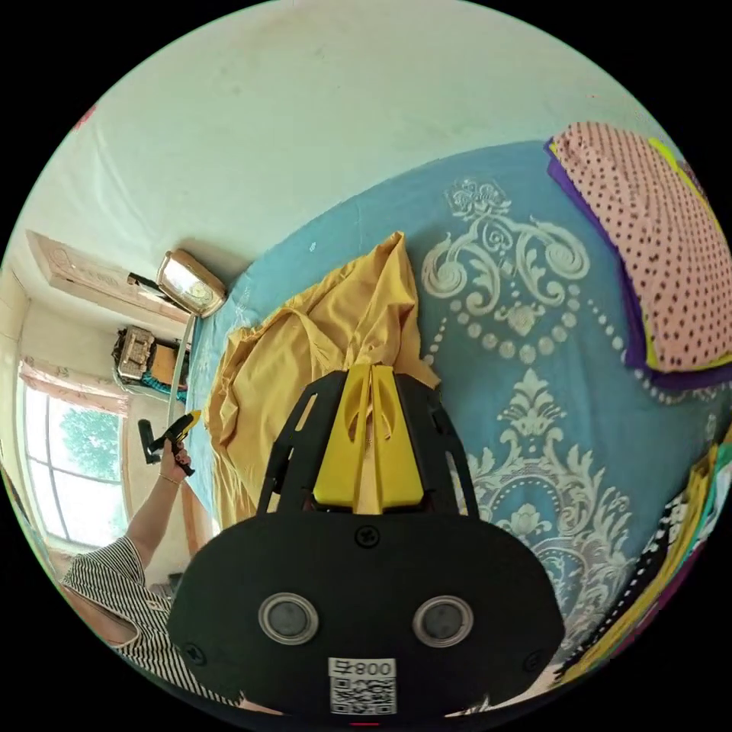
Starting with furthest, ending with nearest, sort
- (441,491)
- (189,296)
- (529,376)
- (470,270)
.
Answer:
1. (189,296)
2. (470,270)
3. (529,376)
4. (441,491)

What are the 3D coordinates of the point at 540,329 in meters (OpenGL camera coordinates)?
(0.187, 0.046, -0.187)

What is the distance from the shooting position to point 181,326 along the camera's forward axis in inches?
59.54

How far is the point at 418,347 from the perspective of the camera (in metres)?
0.253

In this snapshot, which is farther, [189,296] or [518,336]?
[189,296]

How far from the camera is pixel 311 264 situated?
0.433m

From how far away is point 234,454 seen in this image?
468mm

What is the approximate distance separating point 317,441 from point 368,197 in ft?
1.659

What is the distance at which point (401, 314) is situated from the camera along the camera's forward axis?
262 millimetres

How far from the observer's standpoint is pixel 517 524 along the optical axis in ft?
0.512

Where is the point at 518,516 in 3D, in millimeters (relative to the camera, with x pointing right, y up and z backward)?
(155, -151, -158)

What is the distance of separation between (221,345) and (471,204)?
0.836 m

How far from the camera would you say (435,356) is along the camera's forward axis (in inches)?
9.89

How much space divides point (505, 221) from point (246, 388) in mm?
616

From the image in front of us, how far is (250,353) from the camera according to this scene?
0.501 m

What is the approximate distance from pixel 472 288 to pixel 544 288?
9.0 cm

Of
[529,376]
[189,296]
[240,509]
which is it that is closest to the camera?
[529,376]

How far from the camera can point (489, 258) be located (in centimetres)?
23.1

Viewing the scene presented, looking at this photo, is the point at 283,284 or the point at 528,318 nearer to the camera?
the point at 528,318

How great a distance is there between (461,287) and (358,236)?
0.240 meters

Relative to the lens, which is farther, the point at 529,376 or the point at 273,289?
the point at 273,289

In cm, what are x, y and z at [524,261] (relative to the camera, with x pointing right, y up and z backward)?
(19.2, 13.5, -20.4)

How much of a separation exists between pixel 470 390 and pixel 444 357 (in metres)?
0.050
